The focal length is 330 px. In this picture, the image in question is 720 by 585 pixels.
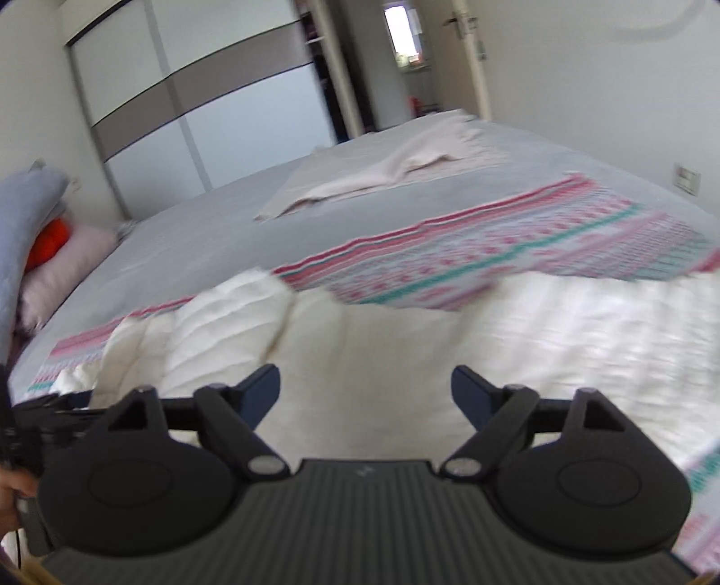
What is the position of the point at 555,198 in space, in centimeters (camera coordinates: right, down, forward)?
(28.3, -13.5, 42.4)

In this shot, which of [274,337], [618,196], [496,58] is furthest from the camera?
[496,58]

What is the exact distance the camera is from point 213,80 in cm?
154.8

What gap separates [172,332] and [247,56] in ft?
6.191

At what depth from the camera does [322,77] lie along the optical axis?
5.496 ft

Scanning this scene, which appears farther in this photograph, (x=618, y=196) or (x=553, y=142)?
(x=553, y=142)

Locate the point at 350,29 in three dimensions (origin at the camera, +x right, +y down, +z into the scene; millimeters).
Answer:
(-146, -2726, 2723)

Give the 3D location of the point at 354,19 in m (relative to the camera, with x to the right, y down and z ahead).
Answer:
(-0.104, -2.840, 2.661)

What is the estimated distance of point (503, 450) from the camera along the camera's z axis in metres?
0.061

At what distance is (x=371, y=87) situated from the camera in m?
3.095

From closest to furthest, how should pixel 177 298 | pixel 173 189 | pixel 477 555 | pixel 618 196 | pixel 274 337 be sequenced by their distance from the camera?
pixel 477 555
pixel 274 337
pixel 618 196
pixel 177 298
pixel 173 189

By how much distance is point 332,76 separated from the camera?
1679 millimetres

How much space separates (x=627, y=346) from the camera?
182 millimetres

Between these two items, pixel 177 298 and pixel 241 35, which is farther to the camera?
pixel 241 35

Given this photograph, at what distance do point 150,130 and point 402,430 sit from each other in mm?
2301

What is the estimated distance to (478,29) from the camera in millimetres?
1366

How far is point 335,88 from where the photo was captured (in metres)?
1.721

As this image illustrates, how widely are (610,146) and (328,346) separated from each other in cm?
136.2

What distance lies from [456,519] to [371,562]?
1.6 centimetres

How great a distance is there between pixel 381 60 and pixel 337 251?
3.457m

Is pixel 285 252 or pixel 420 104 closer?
pixel 285 252

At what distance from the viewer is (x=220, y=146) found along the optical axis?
5.831 feet

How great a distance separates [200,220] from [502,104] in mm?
1655
